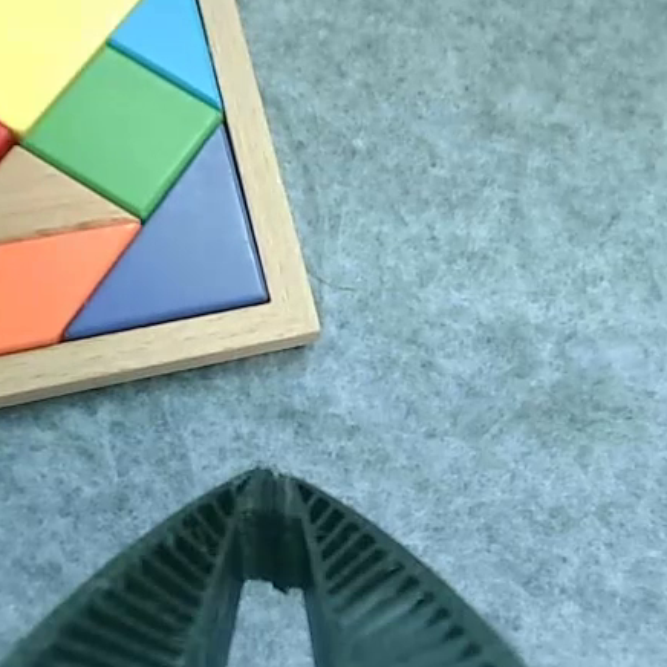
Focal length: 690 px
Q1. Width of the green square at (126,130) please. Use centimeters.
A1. roughly 4 centimeters

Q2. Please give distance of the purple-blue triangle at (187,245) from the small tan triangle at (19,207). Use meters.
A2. roughly 0.04 meters

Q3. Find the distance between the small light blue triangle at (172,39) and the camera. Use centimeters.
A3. roughly 18 centimeters

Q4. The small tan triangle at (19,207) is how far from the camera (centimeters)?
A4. roughly 16 centimeters

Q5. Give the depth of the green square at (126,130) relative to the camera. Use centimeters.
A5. roughly 17 centimeters

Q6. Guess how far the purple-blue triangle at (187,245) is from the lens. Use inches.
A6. roughly 7 inches

